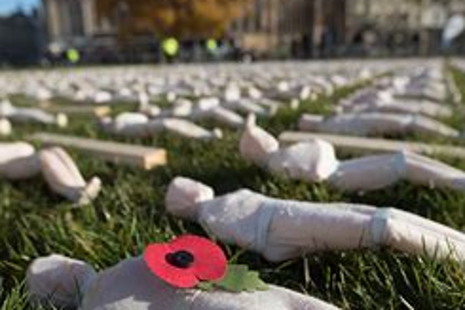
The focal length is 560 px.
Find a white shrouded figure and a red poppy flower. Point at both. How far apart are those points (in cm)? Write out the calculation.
White shrouded figure: pixel (329, 227), depth ≈ 40.2 cm
Red poppy flower: pixel (186, 261), depth ≈ 32.5 cm
Difference across the image ≈ 9.7 cm
Depth difference = 40.2 − 32.5 = 7.7 cm
Total distance = √(difference across the image² + depth difference²) = √(9.7² + 7.7²) = 12.4 cm
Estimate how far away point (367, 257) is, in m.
0.407
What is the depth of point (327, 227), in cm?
40.3
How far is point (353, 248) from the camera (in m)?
0.408
